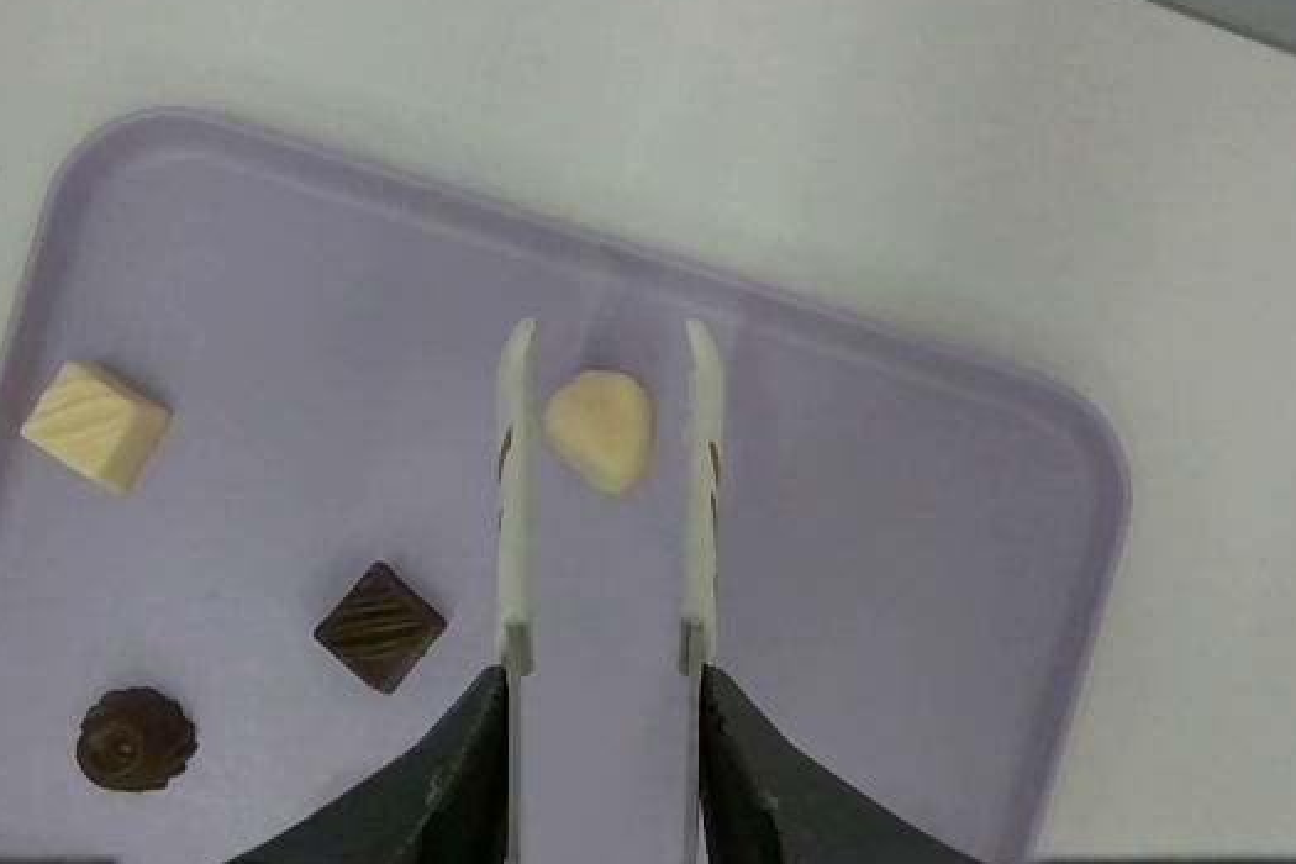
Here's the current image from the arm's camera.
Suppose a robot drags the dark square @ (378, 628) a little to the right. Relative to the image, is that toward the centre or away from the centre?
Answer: toward the centre
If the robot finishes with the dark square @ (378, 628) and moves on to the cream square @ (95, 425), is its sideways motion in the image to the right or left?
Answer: left
